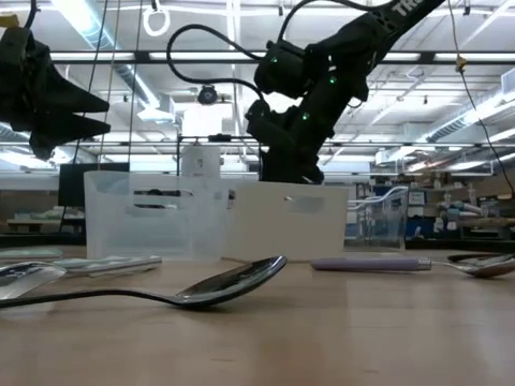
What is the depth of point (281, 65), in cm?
47.8
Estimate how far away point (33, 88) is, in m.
0.359
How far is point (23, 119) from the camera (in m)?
0.421
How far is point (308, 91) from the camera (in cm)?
47.4
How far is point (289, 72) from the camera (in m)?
0.475
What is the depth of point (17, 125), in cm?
40.8
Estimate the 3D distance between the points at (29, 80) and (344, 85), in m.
0.368
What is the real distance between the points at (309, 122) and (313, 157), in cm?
4.9
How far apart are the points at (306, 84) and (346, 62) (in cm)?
5.9
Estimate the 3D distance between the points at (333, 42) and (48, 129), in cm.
37.5
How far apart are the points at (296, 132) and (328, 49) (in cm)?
11.3
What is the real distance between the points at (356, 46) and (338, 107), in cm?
7.7
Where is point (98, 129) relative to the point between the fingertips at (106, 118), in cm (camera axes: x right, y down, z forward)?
-1.7, 1.1, 1.4
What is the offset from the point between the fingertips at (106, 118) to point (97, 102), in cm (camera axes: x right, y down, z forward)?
0.0, -1.3, -2.8
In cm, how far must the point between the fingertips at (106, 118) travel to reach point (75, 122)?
4.6
